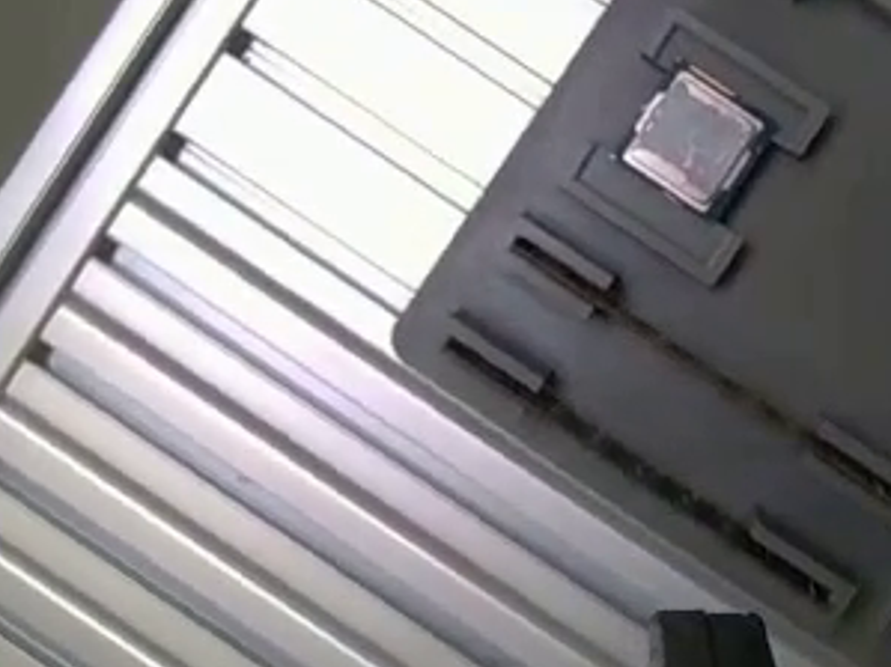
(1) If the image centre were the origin and the x-axis pointed right, would the small square processor at (692,147)'s x value be positive or negative?
Solution: positive
(2) Suppose the grey parts holder at (764,361) and a cup placed at the exact middle of the image trade positions. Which way does the grey parts holder at (764,361) travel, right or left?
Solution: left
(3) Pushed sideways the long way to the frame's border, which border does the small square processor at (692,147) hit, right or left?
Solution: left
